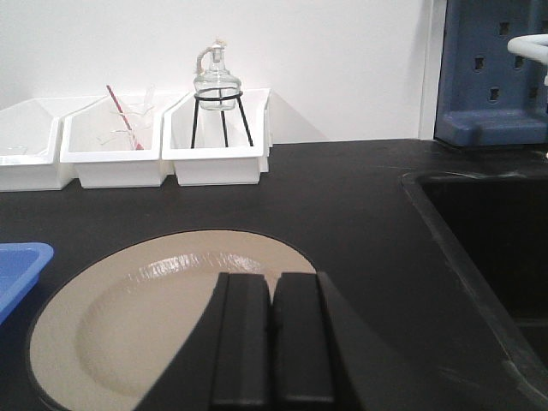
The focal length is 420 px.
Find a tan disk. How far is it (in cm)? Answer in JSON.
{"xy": [128, 325], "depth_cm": 34.6}
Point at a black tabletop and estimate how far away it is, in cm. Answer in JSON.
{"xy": [360, 197], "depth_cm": 61.1}
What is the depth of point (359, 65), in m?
0.797
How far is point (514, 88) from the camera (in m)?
0.771
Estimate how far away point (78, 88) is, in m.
0.832
